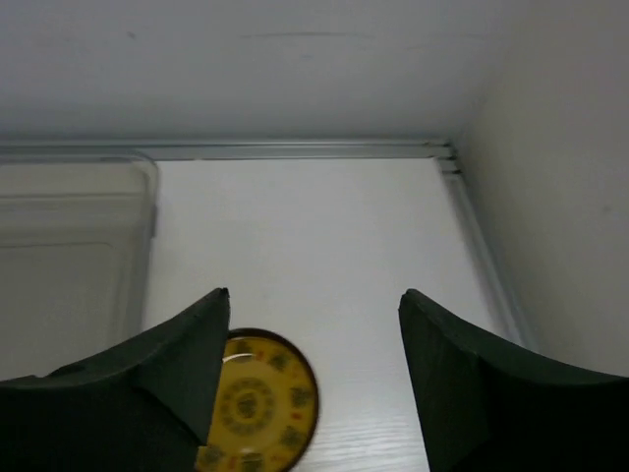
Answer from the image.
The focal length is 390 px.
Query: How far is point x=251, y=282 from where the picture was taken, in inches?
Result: Around 17.9 inches.
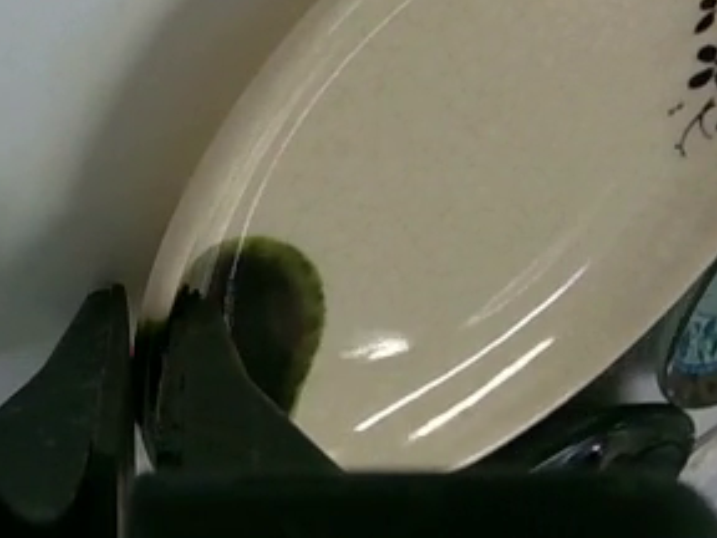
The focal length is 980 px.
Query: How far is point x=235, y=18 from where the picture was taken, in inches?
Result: Around 4.9 inches.
